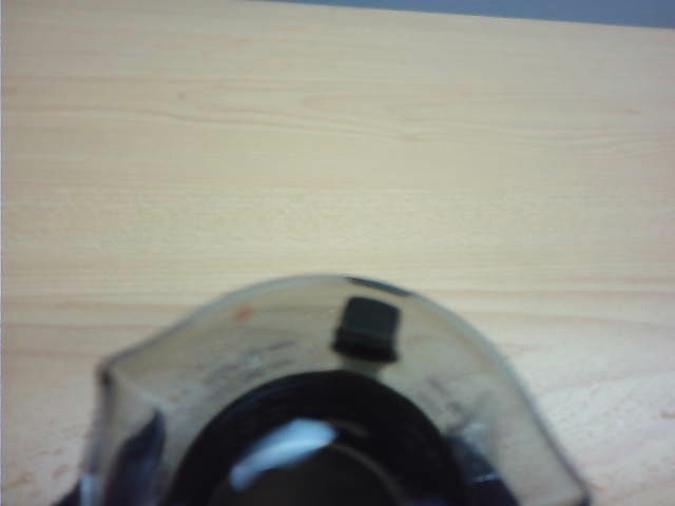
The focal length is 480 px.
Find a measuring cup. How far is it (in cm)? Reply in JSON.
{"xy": [338, 412], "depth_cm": 13.0}
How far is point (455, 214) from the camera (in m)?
0.20
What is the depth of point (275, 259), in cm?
17.1
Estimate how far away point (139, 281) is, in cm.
15.6
